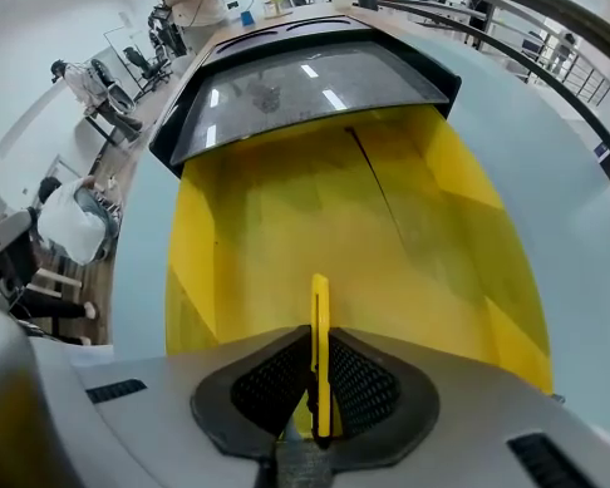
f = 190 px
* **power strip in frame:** nope
* **lens-to-point <329, 192> distance:** 139 mm
